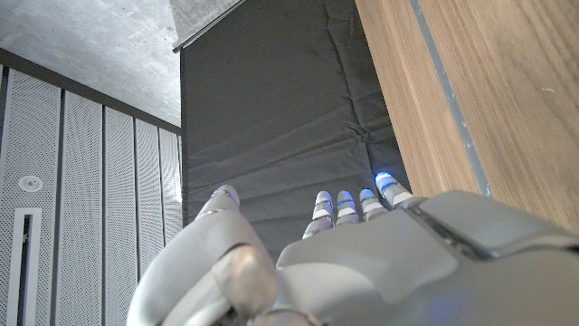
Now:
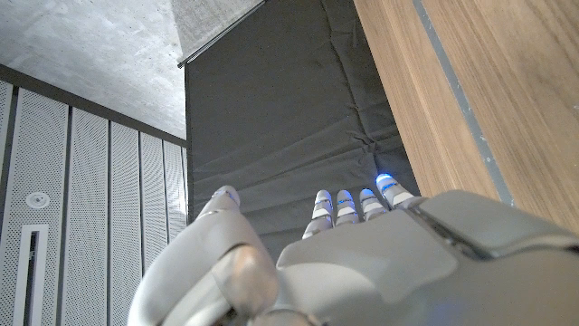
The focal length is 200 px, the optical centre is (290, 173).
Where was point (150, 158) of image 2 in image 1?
[146, 144]
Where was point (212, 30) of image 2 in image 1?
[208, 14]
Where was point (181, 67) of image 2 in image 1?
[176, 52]
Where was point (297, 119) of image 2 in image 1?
[292, 107]
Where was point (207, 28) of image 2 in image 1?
[203, 12]
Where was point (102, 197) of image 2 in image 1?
[97, 183]
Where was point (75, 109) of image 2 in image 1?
[68, 92]
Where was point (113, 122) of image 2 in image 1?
[107, 107]
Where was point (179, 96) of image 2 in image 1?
[175, 82]
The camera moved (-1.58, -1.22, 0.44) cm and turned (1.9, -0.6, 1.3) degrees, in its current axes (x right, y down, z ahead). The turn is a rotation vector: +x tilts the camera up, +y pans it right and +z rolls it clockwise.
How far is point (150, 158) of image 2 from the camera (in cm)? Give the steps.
In image 1: (146, 144)
Lens distortion: small
Corrected for the turn = (146, 144) rotated by (-1.9, 0.6, -1.3) degrees = (149, 154)
Disparity in y = 154 - 158 = -4 px, too small to triangulate
Estimated depth ≈ 156.7 cm
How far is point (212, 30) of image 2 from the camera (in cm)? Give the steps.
In image 1: (208, 14)
Lens distortion: small, but non-square pixels can throw off triangulation
Estimated depth ≈ 100.5 cm
